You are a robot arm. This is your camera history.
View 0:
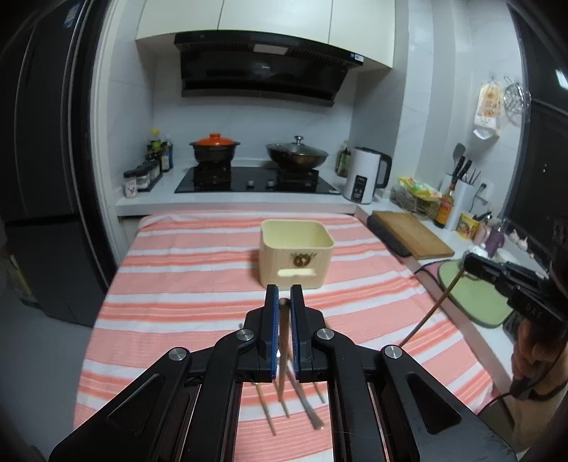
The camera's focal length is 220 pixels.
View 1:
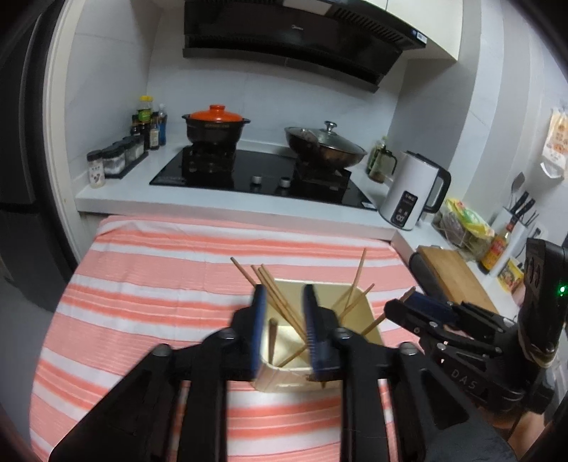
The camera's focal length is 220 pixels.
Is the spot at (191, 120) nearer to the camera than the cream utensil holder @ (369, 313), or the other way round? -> the cream utensil holder @ (369, 313)
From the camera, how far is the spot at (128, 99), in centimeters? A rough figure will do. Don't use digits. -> sixty centimetres
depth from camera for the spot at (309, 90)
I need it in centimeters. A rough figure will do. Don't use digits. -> eighty-six centimetres
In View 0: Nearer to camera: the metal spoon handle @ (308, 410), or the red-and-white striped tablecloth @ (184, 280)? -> the metal spoon handle
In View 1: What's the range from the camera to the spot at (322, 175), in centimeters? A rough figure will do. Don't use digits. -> seventy-nine centimetres
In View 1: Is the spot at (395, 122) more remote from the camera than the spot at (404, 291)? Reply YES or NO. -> YES
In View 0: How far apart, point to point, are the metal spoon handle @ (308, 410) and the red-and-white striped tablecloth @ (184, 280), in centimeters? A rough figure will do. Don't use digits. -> forty centimetres
